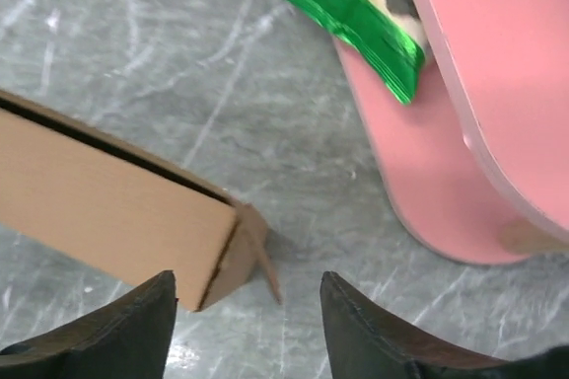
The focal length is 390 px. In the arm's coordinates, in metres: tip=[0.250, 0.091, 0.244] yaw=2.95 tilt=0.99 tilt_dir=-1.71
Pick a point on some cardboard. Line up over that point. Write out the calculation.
Cardboard: pixel (74, 188)
Where the gripper would land: (276, 278)
Error right in the image ≈ -0.099 m
Error up in the image ≈ 0.049 m
Image right, in the arm's axes = (cos(yaw), sin(yaw)) = (cos(2.95), sin(2.95)) = (-0.982, 0.190)
Image up, in the arm's axes = (-sin(yaw), cos(yaw)) = (-0.190, -0.982)
Move = error right · image right + error up · image up = -0.099 · (-0.982, 0.190) + 0.049 · (-0.190, -0.982) = (0.088, -0.067) m
Target = tip + move = (0.250, 0.091) + (0.088, -0.067) = (0.338, 0.024) m
Distance to move = √(0.088² + (-0.067)²) = 0.111 m
Lined up already (within 0.02 m)? 0.111 ≥ 0.02, so no
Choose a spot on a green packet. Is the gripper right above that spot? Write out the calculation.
Green packet: pixel (384, 28)
Where the gripper would land: (276, 278)
Error right in the image ≈ 0.091 m
Error up in the image ≈ 0.198 m
Image right, in the arm's axes = (cos(yaw), sin(yaw)) = (cos(2.95), sin(2.95)) = (-0.982, 0.190)
Image up, in the arm's axes = (-sin(yaw), cos(yaw)) = (-0.190, -0.982)
Move = error right · image right + error up · image up = 0.091 · (-0.982, 0.190) + 0.198 · (-0.190, -0.982) = (-0.127, -0.177) m
Target = tip + move = (0.250, 0.091) + (-0.127, -0.177) = (0.123, -0.086) m
Distance to move = √((-0.127)² + (-0.177)²) = 0.218 m
Lined up (within 0.02 m)? 0.218 ≥ 0.02, so no
